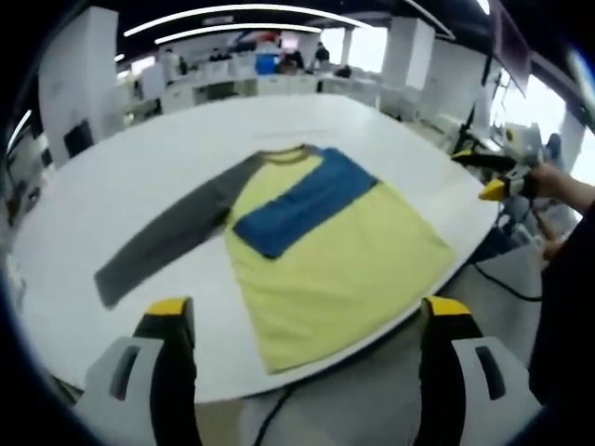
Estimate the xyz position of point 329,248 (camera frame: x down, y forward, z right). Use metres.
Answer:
(0.047, 0.297, 0.036)

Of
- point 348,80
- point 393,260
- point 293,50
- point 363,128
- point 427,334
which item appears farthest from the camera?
point 293,50

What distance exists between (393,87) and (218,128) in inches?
136.65

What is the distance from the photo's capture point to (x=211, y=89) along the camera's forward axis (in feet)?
7.803

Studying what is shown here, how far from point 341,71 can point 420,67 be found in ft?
7.586

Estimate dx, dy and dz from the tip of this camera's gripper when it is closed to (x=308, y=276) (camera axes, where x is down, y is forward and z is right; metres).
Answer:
(0.030, 0.136, 0.006)

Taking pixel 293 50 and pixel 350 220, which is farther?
pixel 293 50

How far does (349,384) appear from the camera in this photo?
0.548ft

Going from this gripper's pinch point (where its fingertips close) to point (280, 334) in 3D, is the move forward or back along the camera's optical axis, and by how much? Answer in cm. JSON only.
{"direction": "forward", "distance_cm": 7.8}

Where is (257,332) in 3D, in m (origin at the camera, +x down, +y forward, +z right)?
(0.136, 0.201, -0.057)

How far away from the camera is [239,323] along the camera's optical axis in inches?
8.11

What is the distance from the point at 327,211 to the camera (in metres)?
0.351

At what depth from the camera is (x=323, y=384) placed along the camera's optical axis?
0.167 m

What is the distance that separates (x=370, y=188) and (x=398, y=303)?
253 mm

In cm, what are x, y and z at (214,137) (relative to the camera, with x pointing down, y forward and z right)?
(-25.5, 54.4, -29.0)

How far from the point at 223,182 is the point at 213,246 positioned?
158 mm

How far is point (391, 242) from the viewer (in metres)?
0.316

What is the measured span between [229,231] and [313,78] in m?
2.611

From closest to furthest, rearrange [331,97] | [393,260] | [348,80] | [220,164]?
[393,260]
[220,164]
[331,97]
[348,80]

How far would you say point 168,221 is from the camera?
0.971ft

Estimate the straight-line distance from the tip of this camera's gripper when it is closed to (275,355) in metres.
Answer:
0.126

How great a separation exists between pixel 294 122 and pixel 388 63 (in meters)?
4.540

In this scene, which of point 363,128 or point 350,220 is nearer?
point 350,220

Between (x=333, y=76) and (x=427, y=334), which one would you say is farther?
(x=333, y=76)

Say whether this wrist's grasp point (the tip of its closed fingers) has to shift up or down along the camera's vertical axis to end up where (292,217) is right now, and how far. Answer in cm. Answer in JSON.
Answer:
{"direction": "up", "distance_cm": 5.0}

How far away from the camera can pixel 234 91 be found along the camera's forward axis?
260.9cm

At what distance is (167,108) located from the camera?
5.175 ft
